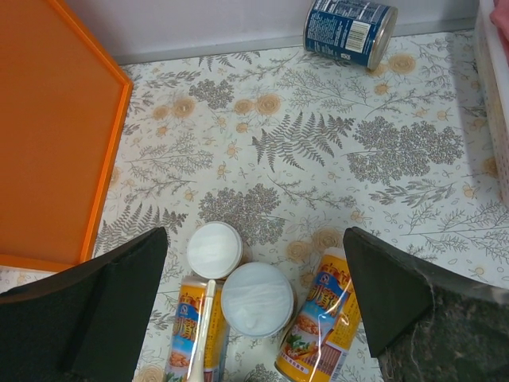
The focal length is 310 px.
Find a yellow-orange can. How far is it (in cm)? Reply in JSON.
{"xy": [316, 344], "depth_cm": 31.5}
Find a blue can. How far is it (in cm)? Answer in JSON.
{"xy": [343, 29], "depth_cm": 43.3}
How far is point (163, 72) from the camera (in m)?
0.57
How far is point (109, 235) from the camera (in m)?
0.48
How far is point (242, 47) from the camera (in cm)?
55.4
